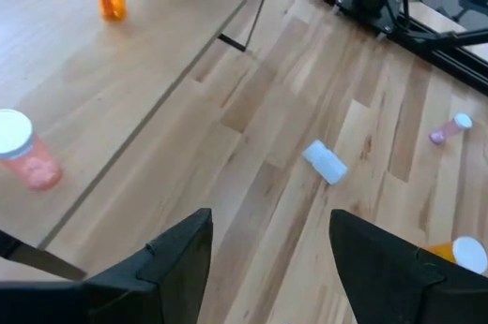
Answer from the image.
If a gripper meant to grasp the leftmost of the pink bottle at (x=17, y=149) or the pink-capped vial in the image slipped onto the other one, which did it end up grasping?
the pink-capped vial
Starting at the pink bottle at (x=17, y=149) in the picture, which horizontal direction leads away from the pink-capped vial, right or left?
left
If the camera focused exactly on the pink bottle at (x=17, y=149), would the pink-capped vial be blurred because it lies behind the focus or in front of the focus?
behind the focus
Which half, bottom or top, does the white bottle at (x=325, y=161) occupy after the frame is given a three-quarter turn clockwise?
top
